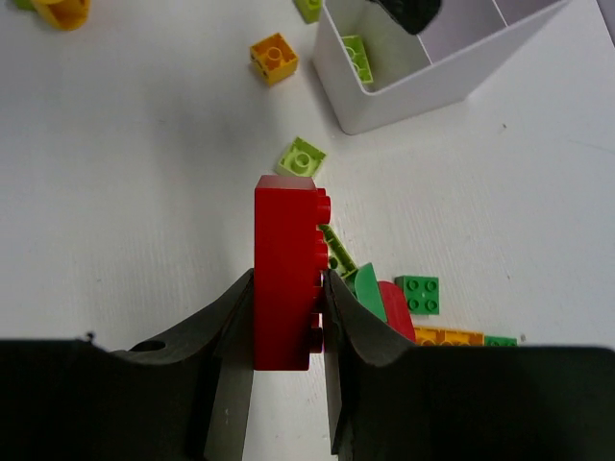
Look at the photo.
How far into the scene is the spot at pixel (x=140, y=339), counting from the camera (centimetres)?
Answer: 29.4
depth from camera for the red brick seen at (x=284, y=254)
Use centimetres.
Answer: 12.0
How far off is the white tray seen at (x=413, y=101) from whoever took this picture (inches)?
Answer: 12.8
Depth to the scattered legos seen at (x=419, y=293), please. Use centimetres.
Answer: 31.4
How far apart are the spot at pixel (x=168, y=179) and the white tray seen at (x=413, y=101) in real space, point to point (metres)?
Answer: 0.222
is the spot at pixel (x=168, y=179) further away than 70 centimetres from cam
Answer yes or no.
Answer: No.
